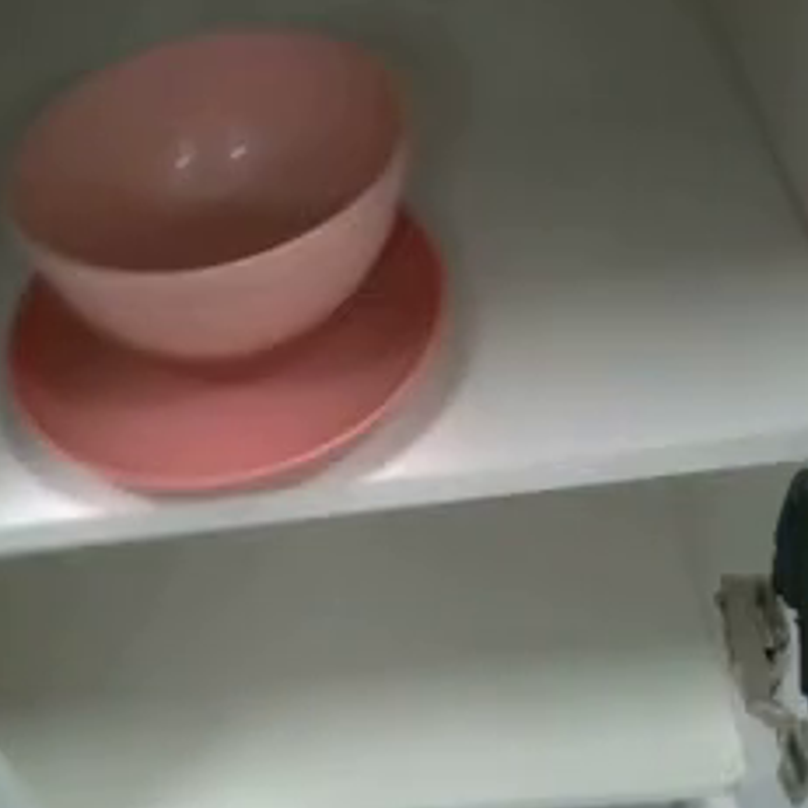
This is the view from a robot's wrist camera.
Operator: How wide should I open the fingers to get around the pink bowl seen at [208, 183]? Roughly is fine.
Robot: Around 14 centimeters across.
